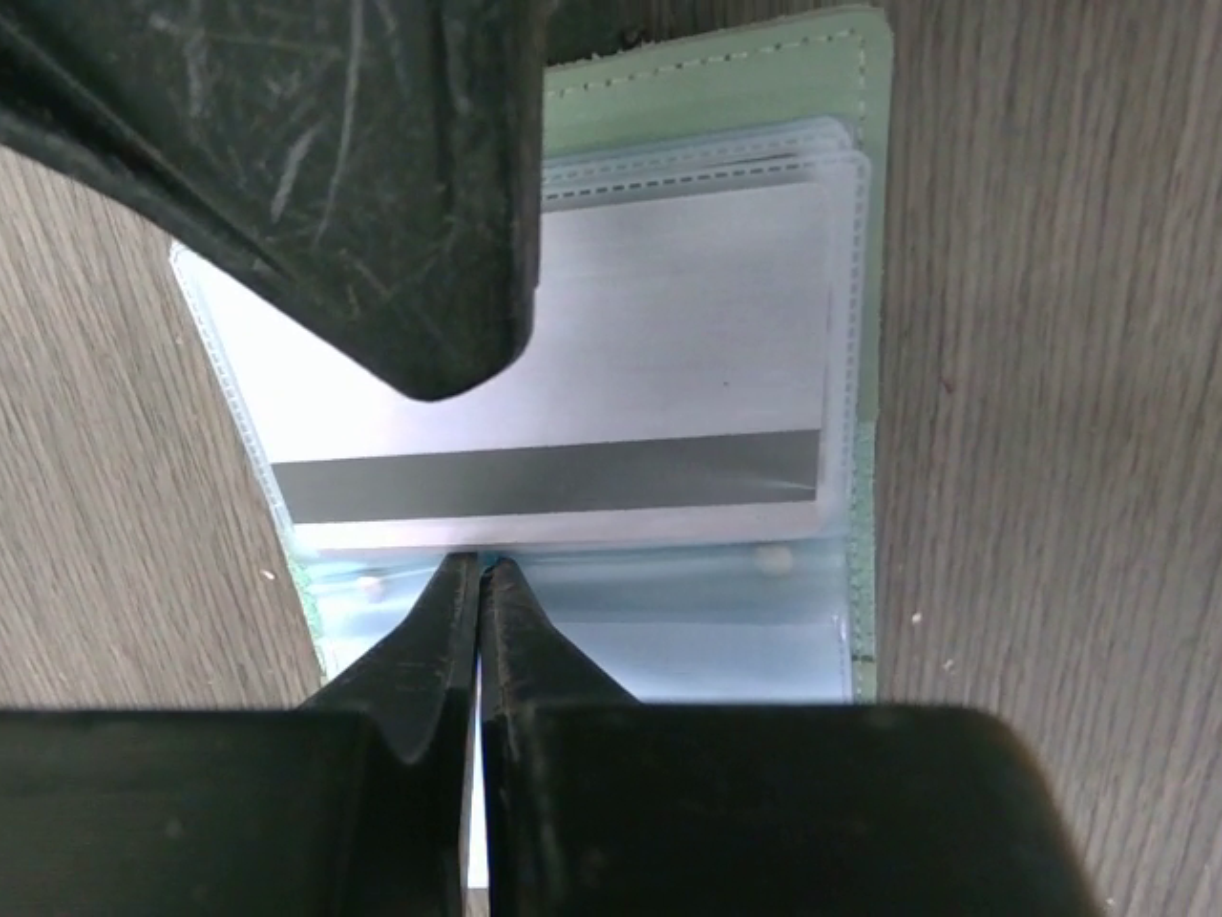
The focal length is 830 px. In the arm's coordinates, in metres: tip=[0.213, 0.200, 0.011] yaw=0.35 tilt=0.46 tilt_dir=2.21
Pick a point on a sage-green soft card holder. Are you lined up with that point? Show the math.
Sage-green soft card holder: pixel (797, 67)
Spot straight below the gripper: (478, 559)
Gap right in the image: about 0.044 m
Gap up in the image: about 0.082 m
Image right, in the arm's axes = (cos(yaw), sin(yaw)) = (cos(0.35), sin(0.35)) = (0.939, 0.343)
Image up, in the arm's axes = (-sin(yaw), cos(yaw)) = (-0.343, 0.939)
Move = gap right * image right + gap up * image up = 0.044 * (0.939, 0.343) + 0.082 * (-0.343, 0.939) = (0.013, 0.092) m
Goal = tip + move = (0.213, 0.200) + (0.013, 0.092) = (0.226, 0.292) m
Distance to move = sqrt(0.013^2 + 0.092^2) = 0.093 m
Lined up (within 0.02 m)? 0.093 >= 0.02, so no
